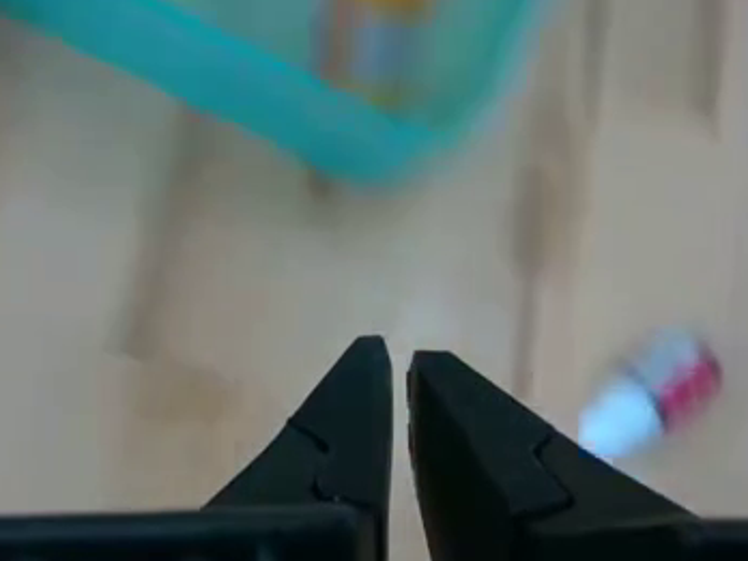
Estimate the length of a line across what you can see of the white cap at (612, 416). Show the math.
True size ≈ 1.7 cm
Endpoints: (595, 399), (642, 446)
Size in the image = √((642 - 595)² + (446 - 399)²) = 66 px
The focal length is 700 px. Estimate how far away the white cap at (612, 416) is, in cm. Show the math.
Depth = focal length × true size / size in the image = 700 × 1.7 / 66 = 18.0 cm
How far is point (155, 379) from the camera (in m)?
0.196
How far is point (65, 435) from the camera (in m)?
0.190
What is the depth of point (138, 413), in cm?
19.3
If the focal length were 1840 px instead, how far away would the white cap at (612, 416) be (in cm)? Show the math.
Depth = focal length × true size / size in the image = 1840 × 1.7 / 66 = 47.4 cm
